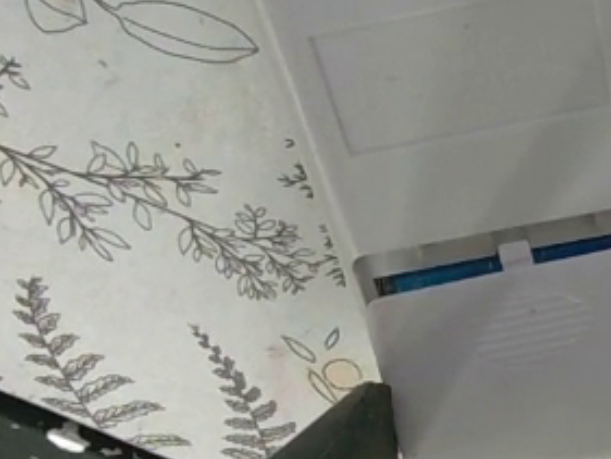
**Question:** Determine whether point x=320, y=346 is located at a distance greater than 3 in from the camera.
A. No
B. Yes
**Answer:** B. Yes

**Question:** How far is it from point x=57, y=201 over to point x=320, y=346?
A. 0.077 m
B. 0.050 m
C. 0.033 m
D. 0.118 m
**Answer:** B. 0.050 m

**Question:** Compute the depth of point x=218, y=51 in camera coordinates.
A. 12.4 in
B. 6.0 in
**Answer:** B. 6.0 in

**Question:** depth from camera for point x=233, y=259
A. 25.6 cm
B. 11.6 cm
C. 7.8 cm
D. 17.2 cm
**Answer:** D. 17.2 cm

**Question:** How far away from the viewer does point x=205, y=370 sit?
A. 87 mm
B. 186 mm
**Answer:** B. 186 mm

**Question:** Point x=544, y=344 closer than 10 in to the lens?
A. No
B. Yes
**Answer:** B. Yes

